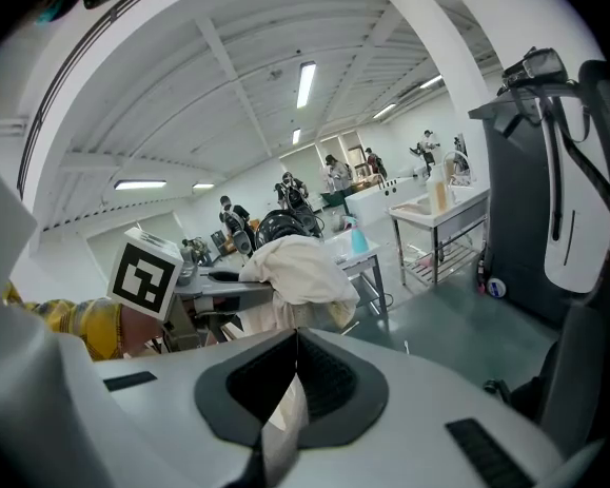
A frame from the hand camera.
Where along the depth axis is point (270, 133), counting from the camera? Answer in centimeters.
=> 370.4 centimeters
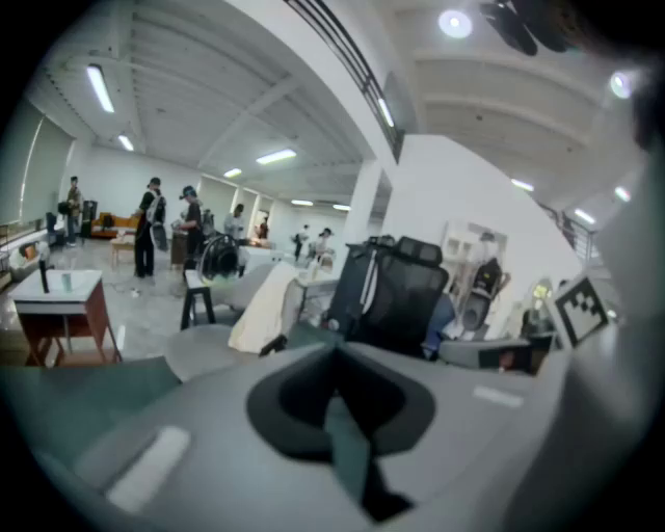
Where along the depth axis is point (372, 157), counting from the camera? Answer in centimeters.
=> 198.3 centimeters
